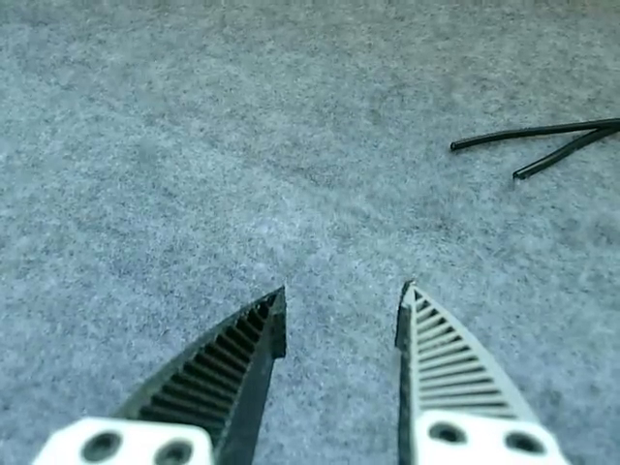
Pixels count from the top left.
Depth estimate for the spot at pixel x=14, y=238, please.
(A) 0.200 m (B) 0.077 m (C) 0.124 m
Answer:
(A) 0.200 m
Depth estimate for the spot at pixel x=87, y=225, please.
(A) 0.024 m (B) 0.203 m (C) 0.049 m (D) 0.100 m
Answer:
(B) 0.203 m
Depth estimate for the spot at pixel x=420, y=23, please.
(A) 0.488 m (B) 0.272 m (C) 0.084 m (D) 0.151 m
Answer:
(B) 0.272 m
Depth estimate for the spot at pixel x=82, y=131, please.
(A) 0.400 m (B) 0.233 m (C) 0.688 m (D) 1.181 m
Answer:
(B) 0.233 m
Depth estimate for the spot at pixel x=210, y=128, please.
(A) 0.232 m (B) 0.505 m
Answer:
(A) 0.232 m
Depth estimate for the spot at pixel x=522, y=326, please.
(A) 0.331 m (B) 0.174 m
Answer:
(B) 0.174 m
